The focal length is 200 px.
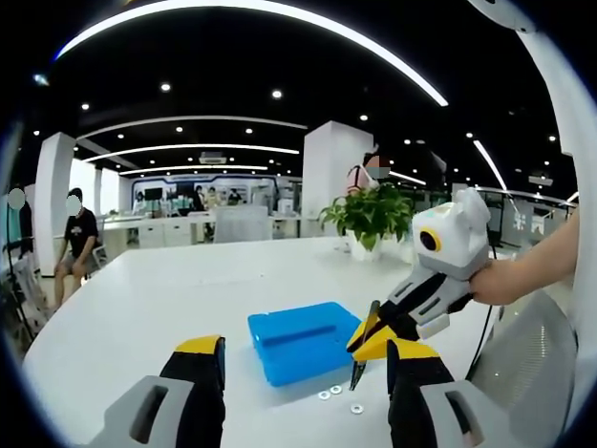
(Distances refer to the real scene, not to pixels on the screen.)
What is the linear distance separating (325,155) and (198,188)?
3.485m

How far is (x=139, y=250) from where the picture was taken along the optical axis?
2.761 ft

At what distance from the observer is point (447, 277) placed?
156mm

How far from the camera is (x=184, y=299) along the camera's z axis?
1.417 feet

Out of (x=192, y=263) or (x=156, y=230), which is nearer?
(x=192, y=263)

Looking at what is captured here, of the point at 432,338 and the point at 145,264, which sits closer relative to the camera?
the point at 432,338

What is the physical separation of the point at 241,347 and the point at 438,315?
30.1 cm

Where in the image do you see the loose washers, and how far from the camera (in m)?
(335, 391), 0.195 m

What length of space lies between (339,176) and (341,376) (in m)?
3.366

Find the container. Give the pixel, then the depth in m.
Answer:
(302, 342), 0.305 m

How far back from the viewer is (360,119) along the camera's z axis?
325.3 cm

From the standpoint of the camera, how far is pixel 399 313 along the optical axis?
0.172 meters

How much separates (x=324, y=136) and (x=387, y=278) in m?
3.363

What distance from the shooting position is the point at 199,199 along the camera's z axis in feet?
16.081

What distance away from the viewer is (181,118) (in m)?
3.069

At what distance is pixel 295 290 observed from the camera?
0.529 metres

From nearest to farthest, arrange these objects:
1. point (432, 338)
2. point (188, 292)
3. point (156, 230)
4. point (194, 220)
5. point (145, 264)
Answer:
1. point (432, 338)
2. point (188, 292)
3. point (145, 264)
4. point (156, 230)
5. point (194, 220)

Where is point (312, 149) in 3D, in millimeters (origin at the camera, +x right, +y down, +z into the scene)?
(272, -1483, 3811)

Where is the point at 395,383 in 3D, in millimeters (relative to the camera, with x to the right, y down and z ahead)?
(44, 71, 62)
